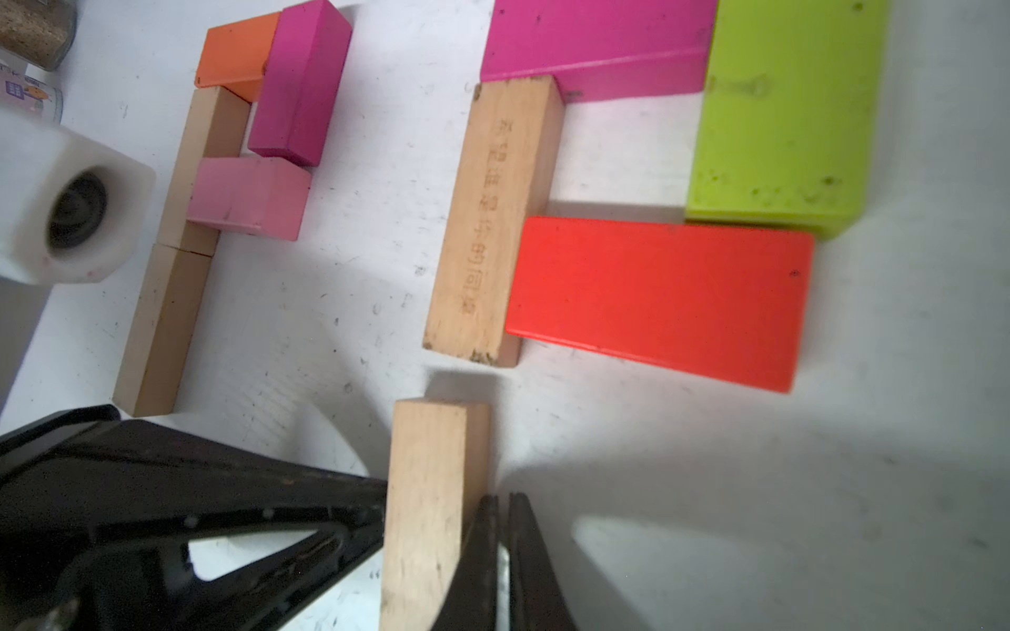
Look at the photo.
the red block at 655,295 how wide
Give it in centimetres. Width-wise, the red block at 655,295 comes in at 3.0 cm.
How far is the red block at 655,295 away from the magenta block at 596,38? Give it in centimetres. The segment joining the red block at 655,295 and the magenta block at 596,38 has a length of 6.5 cm.
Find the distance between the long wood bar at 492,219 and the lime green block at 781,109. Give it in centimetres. A string stretched from the long wood bar to the lime green block at 781,109 would measure 6.8 cm.
